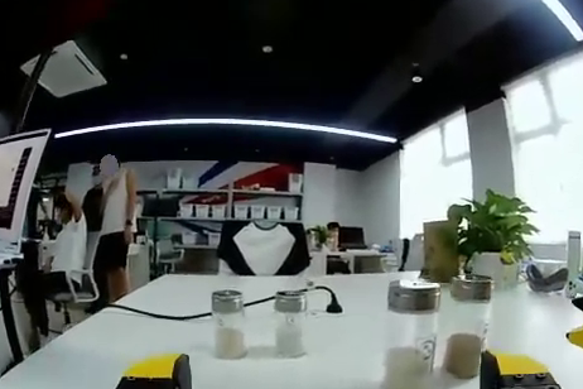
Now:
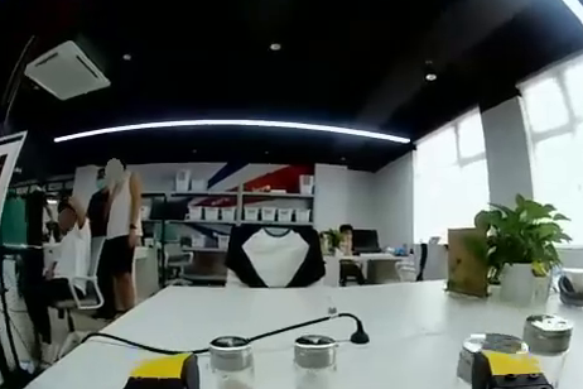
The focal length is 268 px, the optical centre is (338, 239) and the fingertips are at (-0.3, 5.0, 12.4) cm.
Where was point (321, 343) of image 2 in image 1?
[296, 295]
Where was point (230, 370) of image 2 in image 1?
[226, 312]
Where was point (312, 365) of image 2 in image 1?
[289, 310]
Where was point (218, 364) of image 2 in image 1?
[217, 307]
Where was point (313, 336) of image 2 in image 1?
[289, 290]
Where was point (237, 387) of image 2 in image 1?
[231, 332]
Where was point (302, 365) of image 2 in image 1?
[281, 311]
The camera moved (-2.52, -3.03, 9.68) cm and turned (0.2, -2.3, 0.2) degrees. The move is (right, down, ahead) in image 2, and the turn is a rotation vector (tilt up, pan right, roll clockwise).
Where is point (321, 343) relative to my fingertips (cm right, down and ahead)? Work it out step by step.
Same point in image 1: (296, 295)
Lens distortion: too large to triangulate
Depth ≈ 26.0 cm
Right of the camera ≈ -1.7 cm
Down from the camera ≈ 10.6 cm
From the fingertips = (right, down, depth) − fingertips = (-1.7, 10.6, 26.0) − (-0.3, 5.0, 12.4) = (-1.4, 5.6, 13.6) cm
Is that point where the fingertips would close? no
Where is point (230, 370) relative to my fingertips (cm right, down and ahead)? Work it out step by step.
Same point in image 1: (226, 312)
Lens distortion: too large to triangulate
Depth ≈ 21.9 cm
Right of the camera ≈ -10.3 cm
Down from the camera ≈ 12.5 cm
From the fingertips = (right, down, depth) − fingertips = (-10.3, 12.5, 21.9) − (-0.3, 5.0, 12.4) = (-10.0, 7.5, 9.5) cm
Is that point where the fingertips would close? no
